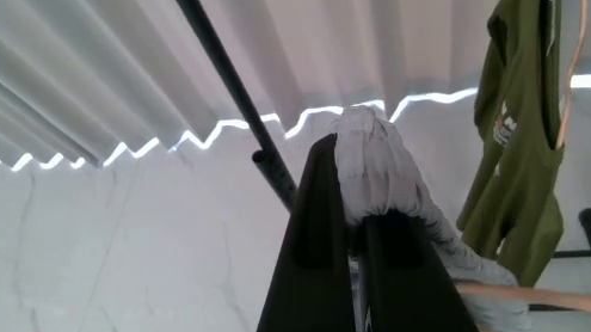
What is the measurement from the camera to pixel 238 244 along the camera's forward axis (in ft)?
4.547

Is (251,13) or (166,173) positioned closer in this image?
(251,13)

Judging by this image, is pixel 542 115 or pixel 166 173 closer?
pixel 542 115

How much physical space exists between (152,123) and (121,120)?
124 millimetres

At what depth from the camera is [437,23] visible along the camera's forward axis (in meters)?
1.185

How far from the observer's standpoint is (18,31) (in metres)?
1.236

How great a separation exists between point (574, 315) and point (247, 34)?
122.9cm

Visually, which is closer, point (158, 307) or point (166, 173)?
point (158, 307)

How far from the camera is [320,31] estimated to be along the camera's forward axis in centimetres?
126.8

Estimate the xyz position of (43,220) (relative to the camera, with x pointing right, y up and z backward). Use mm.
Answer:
(-1085, -234, -1699)

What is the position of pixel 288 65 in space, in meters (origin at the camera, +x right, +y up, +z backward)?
(-0.024, 0.371, -1.412)

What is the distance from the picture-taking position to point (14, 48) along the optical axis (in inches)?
50.70

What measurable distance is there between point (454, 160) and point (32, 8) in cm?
142.0

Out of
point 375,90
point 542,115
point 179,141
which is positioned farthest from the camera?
point 179,141

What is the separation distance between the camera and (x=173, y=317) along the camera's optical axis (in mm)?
1308

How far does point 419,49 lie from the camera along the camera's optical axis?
128.5 cm

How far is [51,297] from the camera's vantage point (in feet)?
4.830

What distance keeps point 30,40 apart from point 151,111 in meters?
0.453

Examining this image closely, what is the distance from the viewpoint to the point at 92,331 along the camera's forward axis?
1.358 meters

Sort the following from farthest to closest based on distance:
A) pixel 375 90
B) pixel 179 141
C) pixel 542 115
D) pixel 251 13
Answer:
1. pixel 179 141
2. pixel 375 90
3. pixel 251 13
4. pixel 542 115

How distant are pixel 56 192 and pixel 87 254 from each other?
0.422 metres

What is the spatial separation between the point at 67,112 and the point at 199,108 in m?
0.513

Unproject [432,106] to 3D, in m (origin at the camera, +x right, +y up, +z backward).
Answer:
(0.532, 0.229, -1.469)
